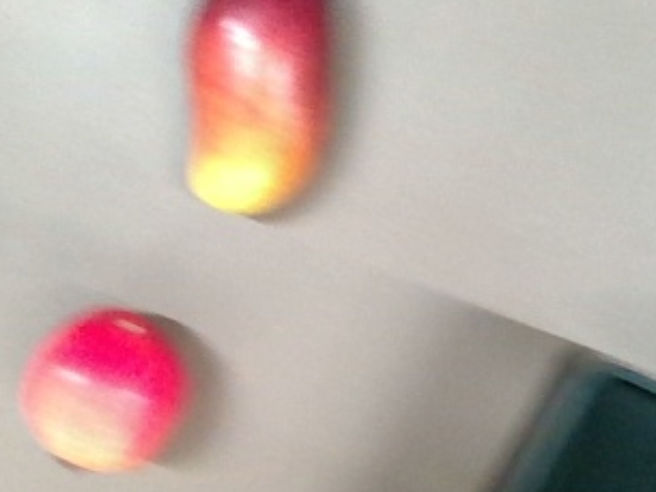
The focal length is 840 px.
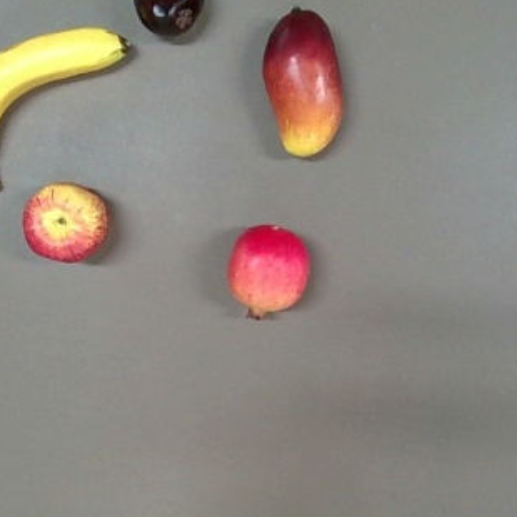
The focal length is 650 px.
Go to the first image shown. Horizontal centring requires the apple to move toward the right.
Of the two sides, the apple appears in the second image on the left.
